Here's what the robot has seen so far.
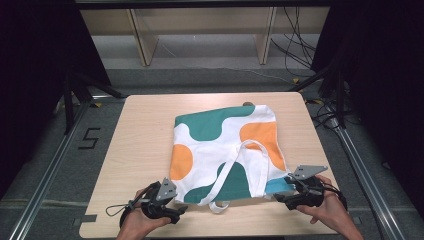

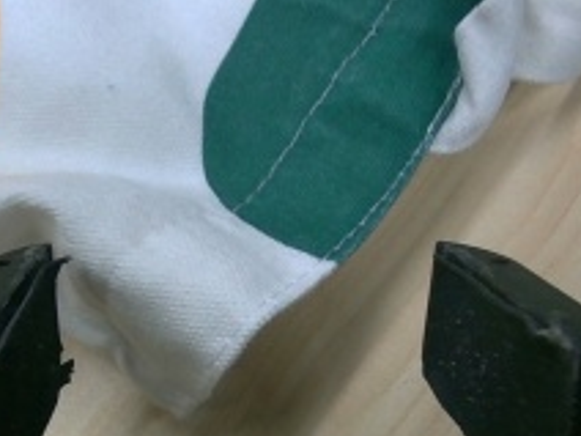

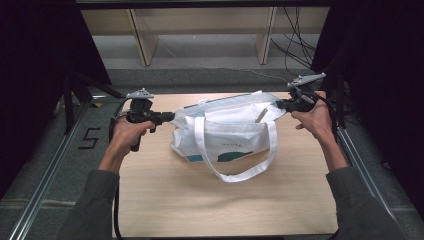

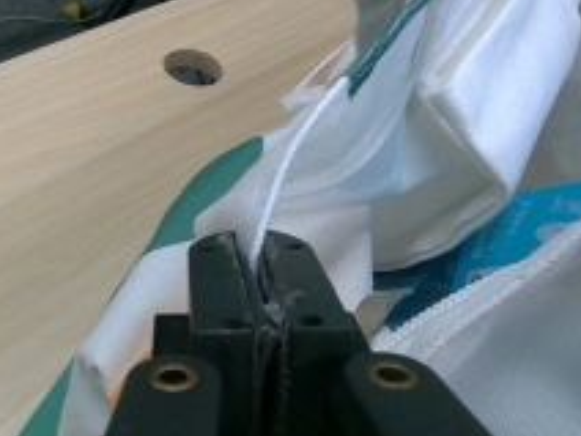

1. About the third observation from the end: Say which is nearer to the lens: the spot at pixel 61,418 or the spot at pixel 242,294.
The spot at pixel 242,294.
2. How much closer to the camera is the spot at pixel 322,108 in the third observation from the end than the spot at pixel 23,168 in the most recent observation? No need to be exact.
20 centimeters.
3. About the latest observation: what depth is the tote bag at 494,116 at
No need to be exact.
About 18 centimeters.
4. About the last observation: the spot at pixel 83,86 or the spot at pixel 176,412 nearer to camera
The spot at pixel 176,412.
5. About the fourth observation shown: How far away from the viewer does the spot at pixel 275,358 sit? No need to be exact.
About 8 centimeters.
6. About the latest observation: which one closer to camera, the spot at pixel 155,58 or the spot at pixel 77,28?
The spot at pixel 155,58.
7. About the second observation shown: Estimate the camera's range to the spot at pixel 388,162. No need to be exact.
About 16 centimeters.
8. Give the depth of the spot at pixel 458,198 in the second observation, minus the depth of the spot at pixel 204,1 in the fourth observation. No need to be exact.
-40 centimeters.
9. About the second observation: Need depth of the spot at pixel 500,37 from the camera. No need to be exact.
About 16 centimeters.
